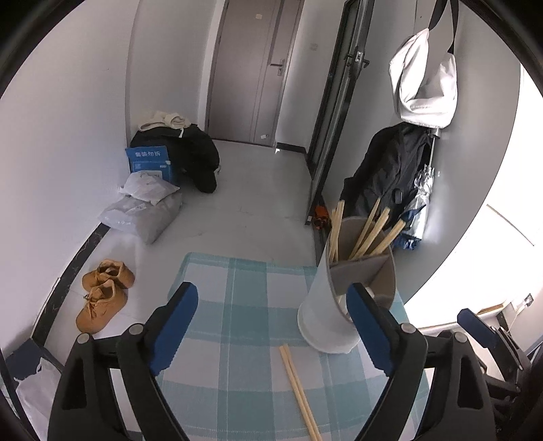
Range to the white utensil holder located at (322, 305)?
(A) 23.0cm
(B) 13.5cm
A

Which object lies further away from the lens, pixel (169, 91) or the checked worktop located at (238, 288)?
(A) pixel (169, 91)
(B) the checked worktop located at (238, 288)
A

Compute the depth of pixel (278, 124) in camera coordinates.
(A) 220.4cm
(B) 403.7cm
A

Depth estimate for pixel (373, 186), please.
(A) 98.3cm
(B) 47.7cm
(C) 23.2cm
B

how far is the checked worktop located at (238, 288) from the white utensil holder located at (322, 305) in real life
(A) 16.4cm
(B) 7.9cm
A

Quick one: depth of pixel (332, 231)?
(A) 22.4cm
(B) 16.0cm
A

